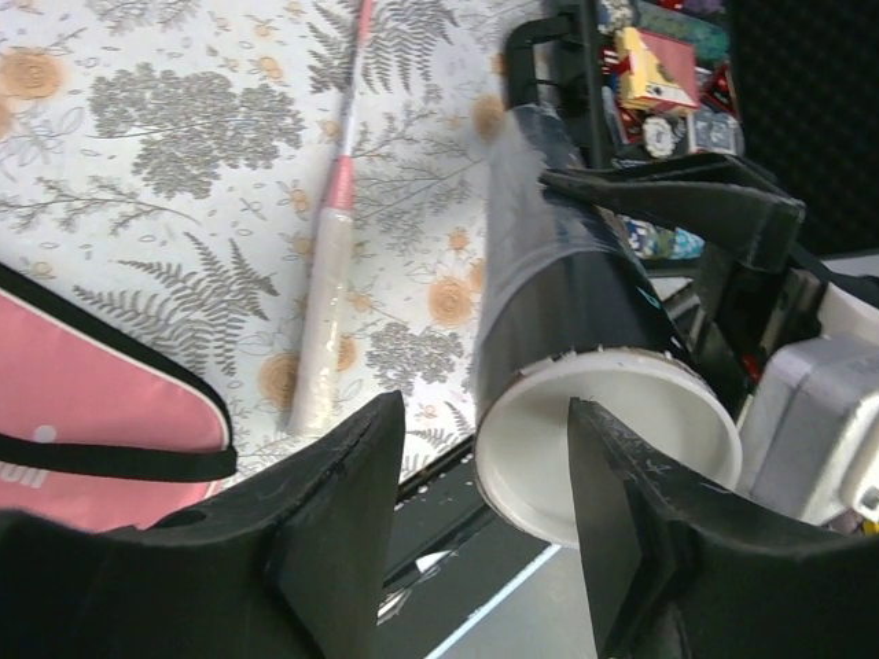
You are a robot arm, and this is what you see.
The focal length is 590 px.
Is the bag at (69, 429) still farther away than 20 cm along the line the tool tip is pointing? nope
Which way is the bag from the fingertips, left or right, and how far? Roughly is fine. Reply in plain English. 24 cm left, roughly.
